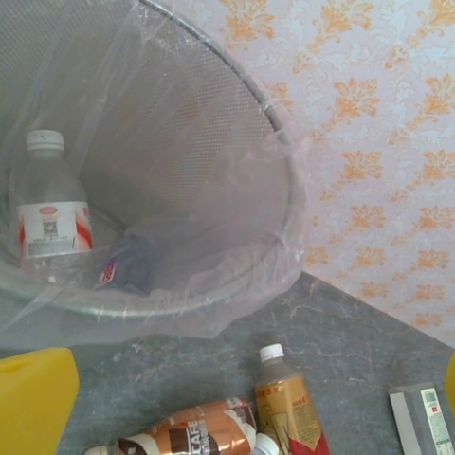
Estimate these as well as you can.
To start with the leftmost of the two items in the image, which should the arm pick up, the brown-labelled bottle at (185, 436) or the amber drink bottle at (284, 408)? The brown-labelled bottle.
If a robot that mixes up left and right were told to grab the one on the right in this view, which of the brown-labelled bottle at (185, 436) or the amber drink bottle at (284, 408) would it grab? The brown-labelled bottle.
